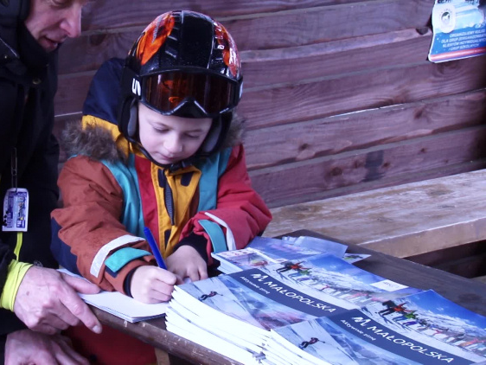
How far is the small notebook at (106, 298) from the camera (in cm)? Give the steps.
Endpoints: (58, 270), (167, 306)
Real size ≈ 25.9 cm
Apparent size = √((167 - 58)² + (306 - 270)²) = 115 px
Focal length ≈ 780 px
Depth = focal length · real size / apparent size = 780 · 25.9 / 115 = 175.7 cm
